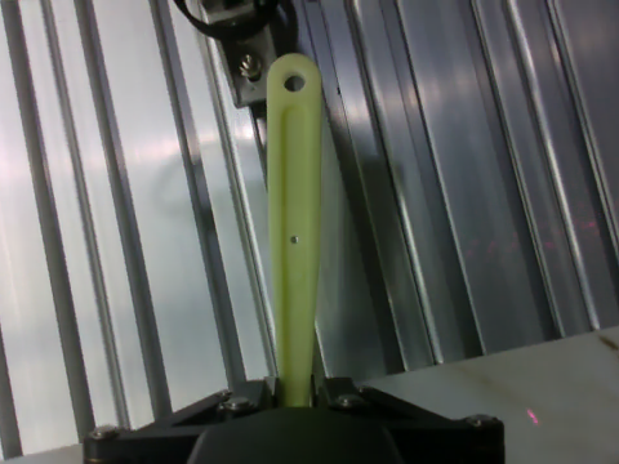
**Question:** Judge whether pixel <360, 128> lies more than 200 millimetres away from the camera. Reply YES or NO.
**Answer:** YES

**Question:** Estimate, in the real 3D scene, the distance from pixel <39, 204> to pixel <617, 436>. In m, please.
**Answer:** About 0.314 metres apart.

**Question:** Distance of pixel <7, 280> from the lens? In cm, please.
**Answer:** The depth is 30.4 centimetres.

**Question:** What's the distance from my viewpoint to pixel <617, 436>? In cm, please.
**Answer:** Estimated at 28.7 centimetres.

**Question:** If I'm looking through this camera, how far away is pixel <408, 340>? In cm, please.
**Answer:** Roughly 29.6 centimetres from the viewpoint.

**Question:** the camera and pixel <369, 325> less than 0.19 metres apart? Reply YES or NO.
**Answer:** NO

